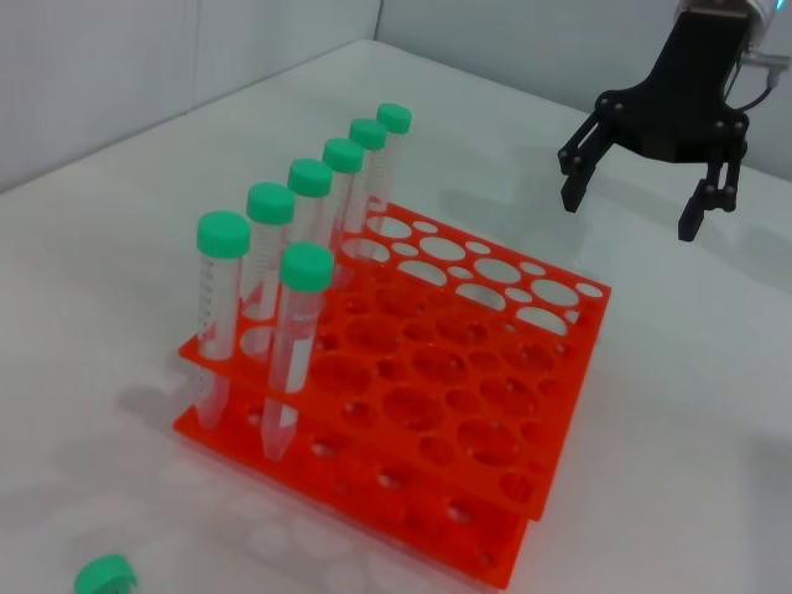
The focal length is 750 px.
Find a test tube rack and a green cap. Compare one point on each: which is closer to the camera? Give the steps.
Test tube rack: pixel (436, 402), depth ≈ 34.6 cm
Green cap: pixel (224, 232), depth ≈ 29.8 cm
Depths: 29.8 < 34.6
Closer to the camera: green cap
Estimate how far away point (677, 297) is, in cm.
57.8
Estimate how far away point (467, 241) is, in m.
0.473
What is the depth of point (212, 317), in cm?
32.2
